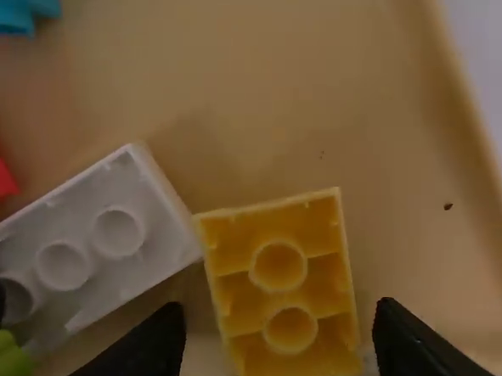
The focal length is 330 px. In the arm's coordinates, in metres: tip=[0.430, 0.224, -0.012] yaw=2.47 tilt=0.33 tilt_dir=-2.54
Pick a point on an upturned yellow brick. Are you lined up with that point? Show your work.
Upturned yellow brick: pixel (282, 289)
Going straight down, the gripper lands at: (280, 318)
Error right in the picture ≈ 0.000 m
Error up in the picture ≈ 0.015 m
Picture right, in the arm's axes = (cos(yaw), sin(yaw)) = (cos(2.47), sin(2.47)) = (-0.783, 0.622)
Picture up, in the arm's axes = (-sin(yaw), cos(yaw)) = (-0.622, -0.783)
Move = error right × picture right + error up × picture up = 0.000 × (-0.783, 0.622) + 0.015 × (-0.622, -0.783) = (-0.009, -0.012) m
Target = tip + move = (0.430, 0.224) + (-0.009, -0.012) = (0.421, 0.212) m
Length of the move = √((-0.009)² + (-0.012)²) = 0.015 m
Lined up (within 0.02 m)? 0.015 < 0.02, so yes
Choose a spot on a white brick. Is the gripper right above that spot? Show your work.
White brick: pixel (103, 238)
Going straight down, the gripper lands at: (280, 318)
Error right in the picture ≈ -0.045 m
Error up in the picture ≈ 0.027 m
Picture right, in the arm's axes = (cos(yaw), sin(yaw)) = (cos(2.47), sin(2.47)) = (-0.783, 0.622)
Picture up, in the arm's axes = (-sin(yaw), cos(yaw)) = (-0.622, -0.783)
Move = error right × picture right + error up × picture up = -0.045 × (-0.783, 0.622) + 0.027 × (-0.622, -0.783) = (0.018, -0.049) m
Target = tip + move = (0.430, 0.224) + (0.018, -0.049) = (0.448, 0.175) m
Length of the move = √(0.018² + (-0.049)²) = 0.052 m
Lined up (within 0.02 m)? 0.052 ≥ 0.02, so no
